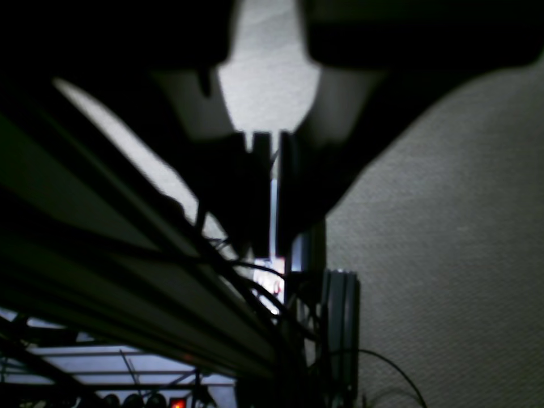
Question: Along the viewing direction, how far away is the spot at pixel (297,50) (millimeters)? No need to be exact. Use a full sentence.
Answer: The distance from the camera to the spot at pixel (297,50) is 1060 mm.

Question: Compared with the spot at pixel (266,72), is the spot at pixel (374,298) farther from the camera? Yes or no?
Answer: no

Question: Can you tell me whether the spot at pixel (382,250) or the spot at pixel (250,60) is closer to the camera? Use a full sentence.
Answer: The nearer to the camera, of the spot at pixel (382,250) and the spot at pixel (250,60), is the spot at pixel (382,250).

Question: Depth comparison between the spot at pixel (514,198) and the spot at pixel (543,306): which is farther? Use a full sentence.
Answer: Of the pair the spot at pixel (514,198) and the spot at pixel (543,306), the one farther out is the spot at pixel (514,198).

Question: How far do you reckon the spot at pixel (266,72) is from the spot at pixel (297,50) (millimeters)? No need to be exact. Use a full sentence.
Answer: Taking depth into account, the spot at pixel (266,72) and the spot at pixel (297,50) are 151 mm apart.

